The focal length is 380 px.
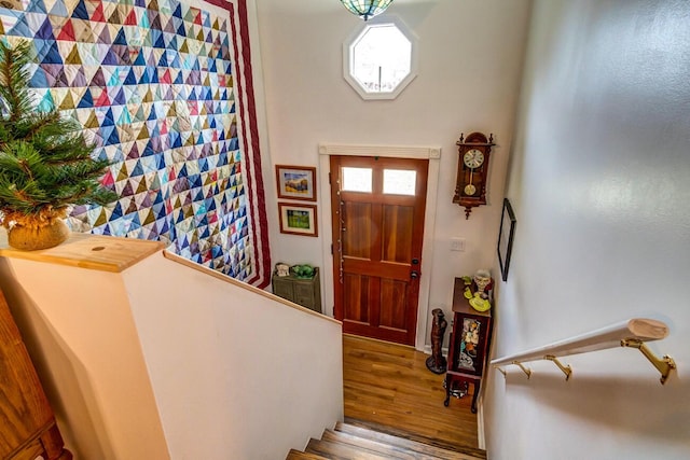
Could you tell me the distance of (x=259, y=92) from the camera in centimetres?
366

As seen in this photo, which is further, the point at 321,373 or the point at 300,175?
the point at 300,175

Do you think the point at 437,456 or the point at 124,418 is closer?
the point at 124,418

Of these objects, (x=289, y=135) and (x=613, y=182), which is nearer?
(x=613, y=182)

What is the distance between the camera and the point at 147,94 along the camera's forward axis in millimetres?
2453

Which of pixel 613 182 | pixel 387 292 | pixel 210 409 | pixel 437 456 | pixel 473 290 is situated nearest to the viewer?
pixel 613 182

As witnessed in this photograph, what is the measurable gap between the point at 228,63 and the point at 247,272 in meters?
1.96

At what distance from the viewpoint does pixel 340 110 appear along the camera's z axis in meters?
3.54

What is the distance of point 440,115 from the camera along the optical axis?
3301mm

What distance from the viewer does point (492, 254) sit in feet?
11.7

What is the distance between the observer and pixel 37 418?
1053 millimetres

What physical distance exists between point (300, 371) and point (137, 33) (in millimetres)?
2262

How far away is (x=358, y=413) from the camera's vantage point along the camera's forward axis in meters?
3.53

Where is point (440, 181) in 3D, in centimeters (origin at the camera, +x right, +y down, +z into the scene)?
(88, -45, 349)

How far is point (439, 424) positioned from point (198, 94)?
136 inches

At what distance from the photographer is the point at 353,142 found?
3609 millimetres

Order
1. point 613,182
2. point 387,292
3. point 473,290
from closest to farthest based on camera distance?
point 613,182 → point 473,290 → point 387,292

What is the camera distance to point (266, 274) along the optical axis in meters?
4.24

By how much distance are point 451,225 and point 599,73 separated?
2425mm

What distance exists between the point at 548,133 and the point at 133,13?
8.14 feet

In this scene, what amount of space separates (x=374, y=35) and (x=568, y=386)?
321cm

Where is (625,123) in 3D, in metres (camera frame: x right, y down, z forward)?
(0.74, -0.28, 1.00)

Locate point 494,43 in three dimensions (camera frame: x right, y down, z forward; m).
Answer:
(1.17, -1.46, 2.98)
